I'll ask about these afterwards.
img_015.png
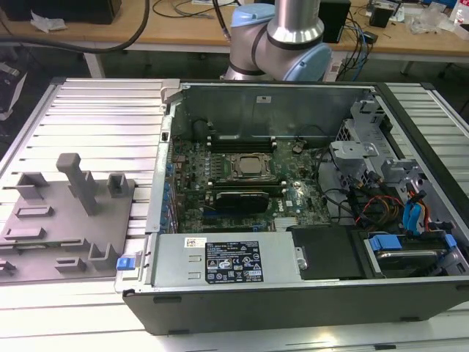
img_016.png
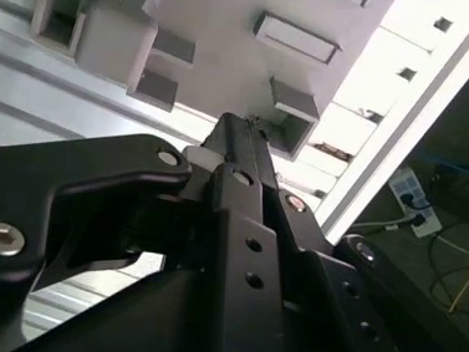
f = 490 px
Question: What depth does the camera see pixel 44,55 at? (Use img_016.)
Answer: 35.1 centimetres.

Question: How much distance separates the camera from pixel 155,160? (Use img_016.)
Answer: 10.9 centimetres.

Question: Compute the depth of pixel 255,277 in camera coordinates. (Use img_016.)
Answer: 8.7 centimetres.

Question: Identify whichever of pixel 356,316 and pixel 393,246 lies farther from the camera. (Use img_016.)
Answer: Pixel 393,246.

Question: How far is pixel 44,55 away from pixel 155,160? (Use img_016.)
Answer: 28.4 centimetres.

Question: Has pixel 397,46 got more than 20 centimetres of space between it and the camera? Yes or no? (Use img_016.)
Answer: Yes.

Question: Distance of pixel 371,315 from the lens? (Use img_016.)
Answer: 9.1 centimetres.

